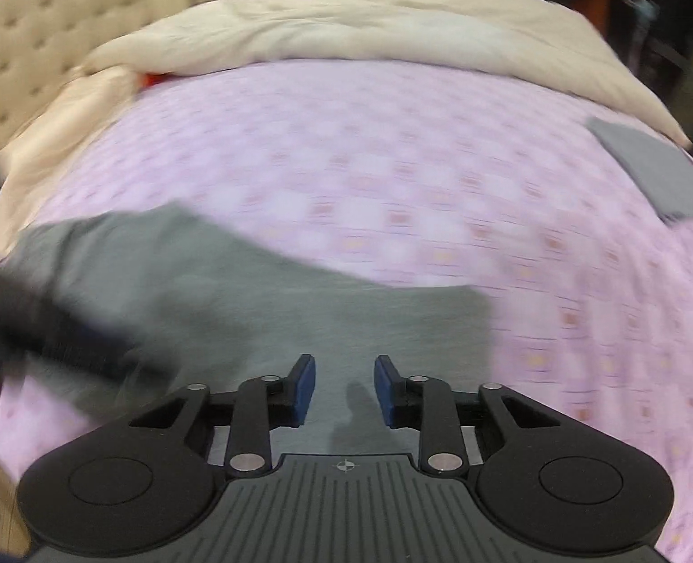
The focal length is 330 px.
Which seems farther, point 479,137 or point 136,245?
point 479,137

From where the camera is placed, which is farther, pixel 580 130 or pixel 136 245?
pixel 580 130

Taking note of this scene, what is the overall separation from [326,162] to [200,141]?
223 millimetres

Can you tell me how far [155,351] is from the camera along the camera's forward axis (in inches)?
8.94

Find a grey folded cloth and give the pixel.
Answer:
(650, 166)

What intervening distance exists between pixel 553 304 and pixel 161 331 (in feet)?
1.061

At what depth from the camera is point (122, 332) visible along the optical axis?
0.771 ft

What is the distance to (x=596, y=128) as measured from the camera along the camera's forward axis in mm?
424

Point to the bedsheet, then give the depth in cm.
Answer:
(393, 166), 36.6 cm

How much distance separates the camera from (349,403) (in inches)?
7.12

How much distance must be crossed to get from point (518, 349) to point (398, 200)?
0.186 m

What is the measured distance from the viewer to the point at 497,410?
73 mm

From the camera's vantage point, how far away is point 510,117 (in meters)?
0.447

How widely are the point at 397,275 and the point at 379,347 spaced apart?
72 millimetres

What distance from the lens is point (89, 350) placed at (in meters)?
0.225

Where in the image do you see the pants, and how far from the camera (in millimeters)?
(267, 311), 241 millimeters

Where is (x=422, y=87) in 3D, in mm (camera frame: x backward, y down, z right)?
(-516, -346, 136)

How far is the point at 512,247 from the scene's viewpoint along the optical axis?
0.929 feet

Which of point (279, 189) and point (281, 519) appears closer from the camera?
point (281, 519)

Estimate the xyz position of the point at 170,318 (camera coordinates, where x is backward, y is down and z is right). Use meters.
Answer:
(-0.241, 0.029, -0.141)
